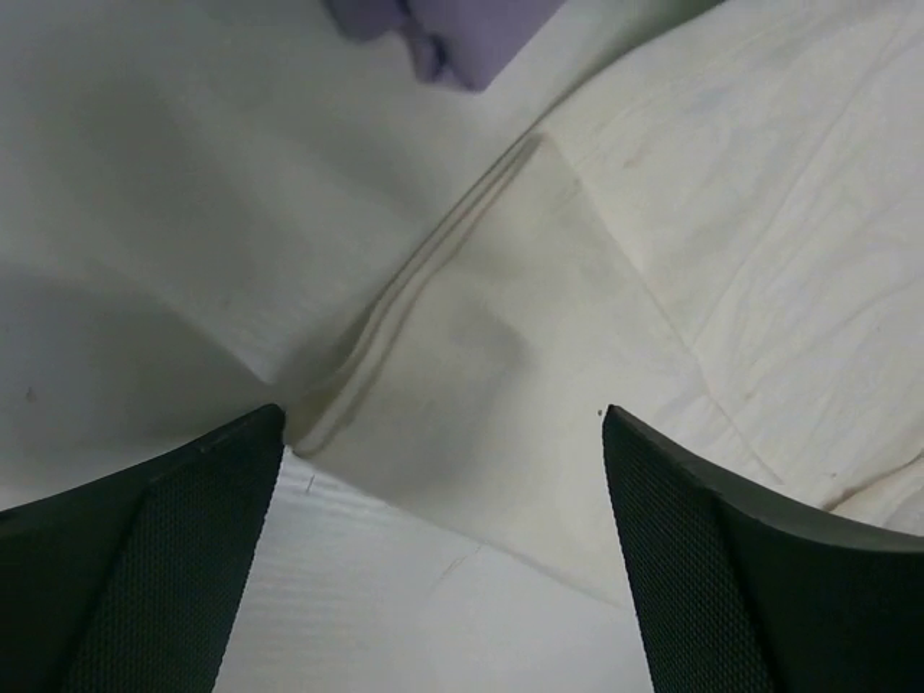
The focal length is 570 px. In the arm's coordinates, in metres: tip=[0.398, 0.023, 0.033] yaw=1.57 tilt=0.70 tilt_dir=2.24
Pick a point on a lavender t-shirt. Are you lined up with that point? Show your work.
Lavender t-shirt: at (448, 36)
Spot straight below the gripper: (399, 379)
Error right in the image ≈ 0.008 m
Error up in the image ≈ 0.088 m
Image right, in the arm's axes = (cos(yaw), sin(yaw)) = (cos(1.57), sin(1.57)) = (0.001, 1.000)
Image up, in the arm's axes = (-sin(yaw), cos(yaw)) = (-1.000, 0.001)
Move = error right * image right + error up * image up = 0.008 * (0.001, 1.000) + 0.088 * (-1.000, 0.001) = (-0.088, 0.008) m
New position = tip + move = (0.398, 0.023) + (-0.088, 0.008) = (0.310, 0.031) m
Length of the move = sqrt((-0.088)^2 + 0.008^2) = 0.088 m
Lined up (within 0.02 m)? 0.088 >= 0.02, so no
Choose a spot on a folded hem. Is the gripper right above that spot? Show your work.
Folded hem: at (387, 321)
Spot straight below the gripper: (399, 379)
Error right in the image ≈ -0.003 m
Error up in the image ≈ 0.019 m
Image right, in the arm's axes = (cos(yaw), sin(yaw)) = (cos(1.57), sin(1.57)) = (0.001, 1.000)
Image up, in the arm's axes = (-sin(yaw), cos(yaw)) = (-1.000, 0.001)
Move = error right * image right + error up * image up = -0.003 * (0.001, 1.000) + 0.019 * (-1.000, 0.001) = (-0.019, -0.003) m
New position = tip + move = (0.398, 0.023) + (-0.019, -0.003) = (0.379, 0.020) m
Length of the move = sqrt((-0.019)^2 + (-0.003)^2) = 0.019 m
Lined up (within 0.02 m)? 0.019 < 0.02, so yes
